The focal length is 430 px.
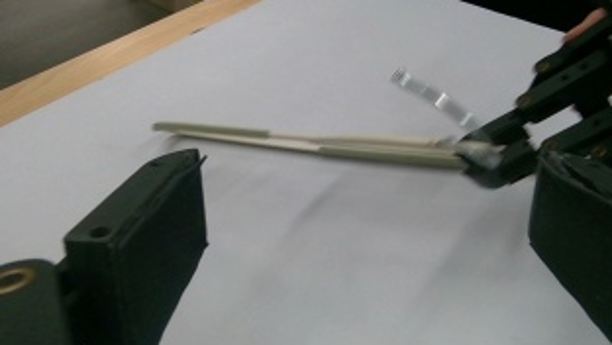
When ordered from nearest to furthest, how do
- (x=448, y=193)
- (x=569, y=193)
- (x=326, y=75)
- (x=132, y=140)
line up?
(x=569, y=193)
(x=448, y=193)
(x=132, y=140)
(x=326, y=75)

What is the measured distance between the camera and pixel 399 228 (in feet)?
0.98

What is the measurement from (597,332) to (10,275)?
0.954 ft

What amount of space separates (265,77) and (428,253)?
24.0 centimetres

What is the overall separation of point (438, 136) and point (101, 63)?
37.9 centimetres

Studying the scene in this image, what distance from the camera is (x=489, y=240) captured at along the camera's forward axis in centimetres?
29.0

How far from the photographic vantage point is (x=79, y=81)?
1.516ft

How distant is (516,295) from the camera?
0.26 metres

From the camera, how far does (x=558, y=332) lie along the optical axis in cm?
24.7

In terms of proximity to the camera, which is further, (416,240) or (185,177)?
(416,240)

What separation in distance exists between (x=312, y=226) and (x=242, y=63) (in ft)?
0.72

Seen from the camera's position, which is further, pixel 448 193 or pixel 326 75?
pixel 326 75

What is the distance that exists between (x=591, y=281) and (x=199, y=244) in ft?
0.26

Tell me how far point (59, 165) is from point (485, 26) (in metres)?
0.47

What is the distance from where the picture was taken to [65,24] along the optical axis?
5.629 ft

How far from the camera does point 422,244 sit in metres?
0.29

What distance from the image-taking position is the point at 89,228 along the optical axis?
6.8cm

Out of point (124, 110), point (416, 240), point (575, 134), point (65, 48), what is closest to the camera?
point (575, 134)

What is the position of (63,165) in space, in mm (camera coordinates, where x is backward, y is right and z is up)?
(-350, -195, 6)

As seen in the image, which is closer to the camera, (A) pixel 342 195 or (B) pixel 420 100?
(A) pixel 342 195

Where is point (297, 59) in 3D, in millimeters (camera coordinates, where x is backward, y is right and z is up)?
(-446, -9, 120)

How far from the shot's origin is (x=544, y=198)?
87 mm

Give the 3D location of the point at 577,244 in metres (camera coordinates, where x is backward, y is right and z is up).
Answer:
(-0.079, 0.052, -0.014)
